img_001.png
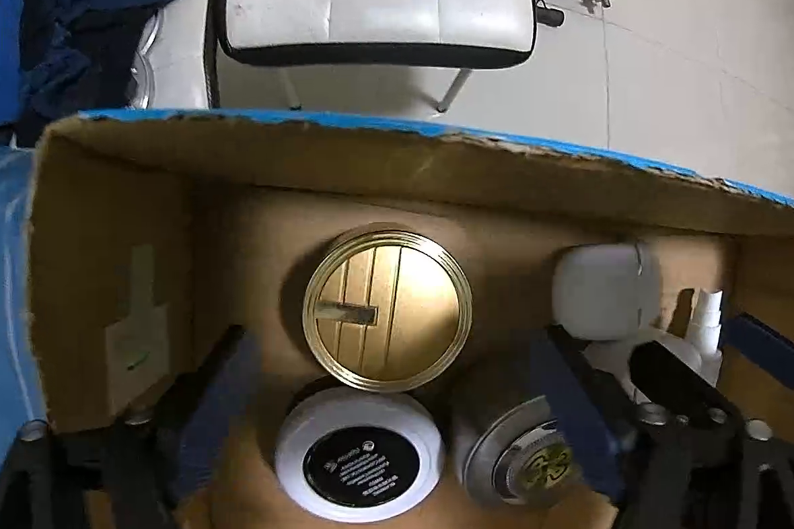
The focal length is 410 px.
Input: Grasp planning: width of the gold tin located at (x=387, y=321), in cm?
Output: 6.1
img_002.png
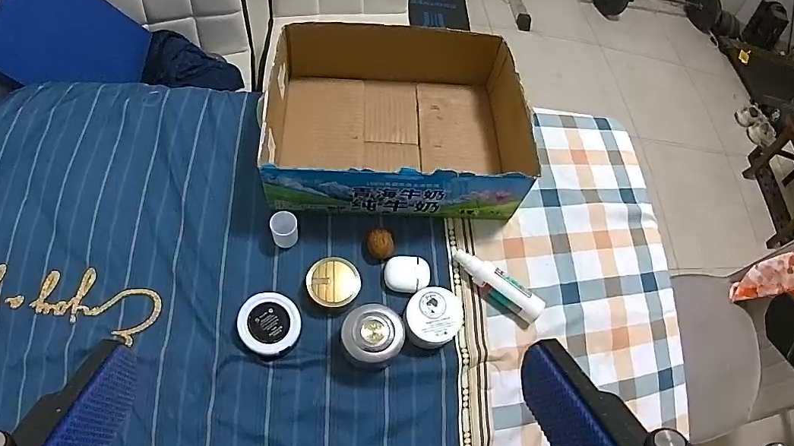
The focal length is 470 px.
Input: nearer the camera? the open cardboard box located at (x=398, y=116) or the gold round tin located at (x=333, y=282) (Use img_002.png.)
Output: gold round tin
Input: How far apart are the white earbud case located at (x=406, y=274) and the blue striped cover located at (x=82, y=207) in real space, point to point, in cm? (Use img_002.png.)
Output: 43.9
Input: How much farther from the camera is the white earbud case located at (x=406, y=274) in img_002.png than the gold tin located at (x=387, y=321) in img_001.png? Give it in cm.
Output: 39.2
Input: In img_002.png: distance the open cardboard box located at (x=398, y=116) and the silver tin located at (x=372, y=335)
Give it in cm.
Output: 33.4
